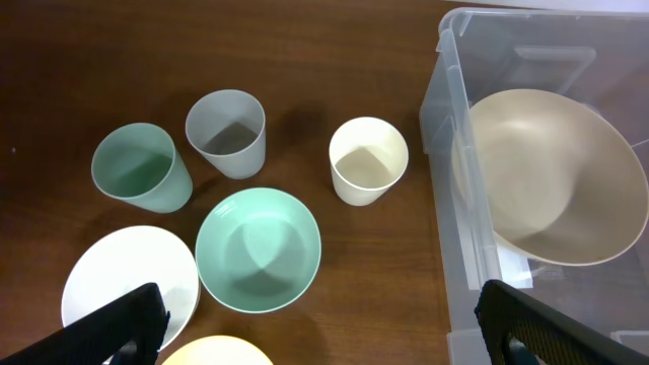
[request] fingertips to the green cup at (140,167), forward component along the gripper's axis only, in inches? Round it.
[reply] About 10 in
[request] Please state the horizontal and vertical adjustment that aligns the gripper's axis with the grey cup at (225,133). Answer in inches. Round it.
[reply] Left: 5 in, then down: 2 in
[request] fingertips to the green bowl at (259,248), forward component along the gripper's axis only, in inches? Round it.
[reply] About 9 in
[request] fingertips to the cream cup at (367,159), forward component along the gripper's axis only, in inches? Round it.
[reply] About 11 in
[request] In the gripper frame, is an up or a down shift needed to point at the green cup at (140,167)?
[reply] Down
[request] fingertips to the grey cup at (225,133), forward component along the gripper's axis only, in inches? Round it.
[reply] About 12 in
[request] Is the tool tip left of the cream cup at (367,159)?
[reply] Yep
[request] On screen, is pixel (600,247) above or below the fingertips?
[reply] Above
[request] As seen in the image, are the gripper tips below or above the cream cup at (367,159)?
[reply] Below
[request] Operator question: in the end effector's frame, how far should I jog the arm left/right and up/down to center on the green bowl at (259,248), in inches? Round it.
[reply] Left: 3 in, then down: 6 in
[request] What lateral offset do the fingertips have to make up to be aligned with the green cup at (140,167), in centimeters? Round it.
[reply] Left: 20 cm
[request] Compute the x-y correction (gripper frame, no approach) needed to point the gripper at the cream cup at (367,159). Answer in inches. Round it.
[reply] Right: 2 in, then down: 3 in
